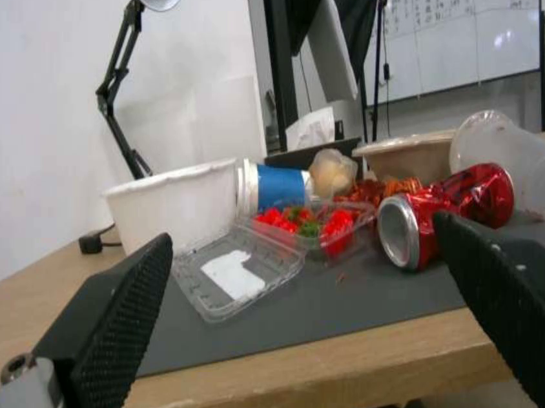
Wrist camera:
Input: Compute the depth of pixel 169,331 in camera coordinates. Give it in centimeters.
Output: 28.0
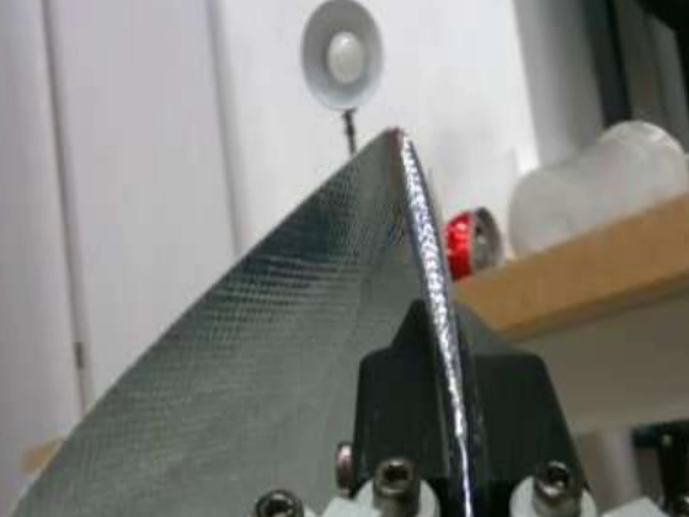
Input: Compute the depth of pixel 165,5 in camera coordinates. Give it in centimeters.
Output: 165.3
